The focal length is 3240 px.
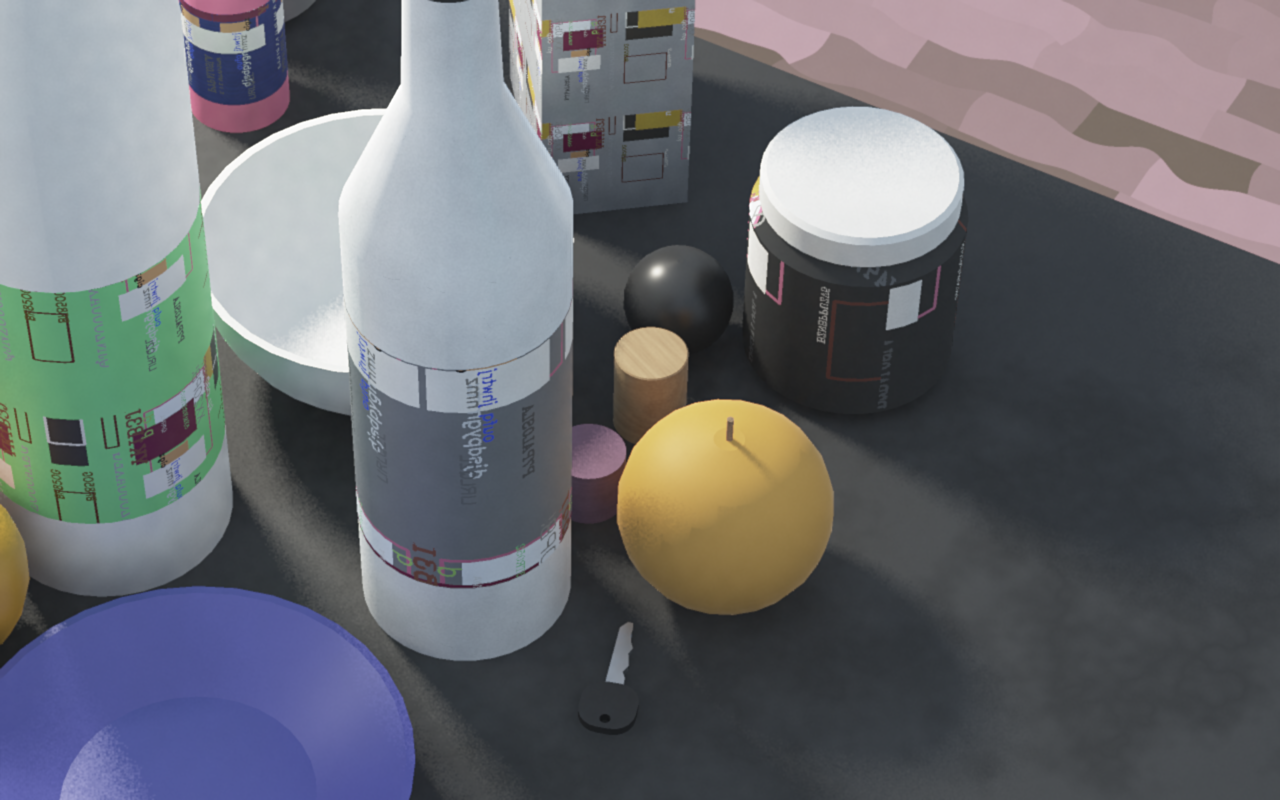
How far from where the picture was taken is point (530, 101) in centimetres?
131.0

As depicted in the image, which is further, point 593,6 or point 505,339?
point 593,6

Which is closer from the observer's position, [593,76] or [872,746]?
[872,746]

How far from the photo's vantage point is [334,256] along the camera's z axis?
1285mm

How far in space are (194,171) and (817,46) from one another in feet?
5.462

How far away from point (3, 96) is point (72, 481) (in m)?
0.175

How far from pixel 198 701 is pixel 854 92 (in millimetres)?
1603

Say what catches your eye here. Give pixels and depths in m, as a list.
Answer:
- cylinder (596, 472): 1.189 m
- jar (854, 260): 1.183 m

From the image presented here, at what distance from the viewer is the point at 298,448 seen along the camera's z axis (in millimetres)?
1228

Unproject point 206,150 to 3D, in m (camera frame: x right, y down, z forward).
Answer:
(-0.179, -0.103, 1.341)

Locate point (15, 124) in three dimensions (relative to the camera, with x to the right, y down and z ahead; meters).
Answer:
(-0.195, -0.086, 1.010)

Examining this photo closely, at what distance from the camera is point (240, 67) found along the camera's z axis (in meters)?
1.324

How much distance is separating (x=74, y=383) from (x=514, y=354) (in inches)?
6.15

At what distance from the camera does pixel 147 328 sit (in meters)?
1.089

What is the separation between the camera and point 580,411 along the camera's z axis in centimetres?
124.4

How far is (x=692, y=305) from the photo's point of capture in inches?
48.63

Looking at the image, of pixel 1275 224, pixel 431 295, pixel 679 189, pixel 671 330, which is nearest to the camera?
pixel 431 295

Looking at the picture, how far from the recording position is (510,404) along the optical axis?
42.06 inches
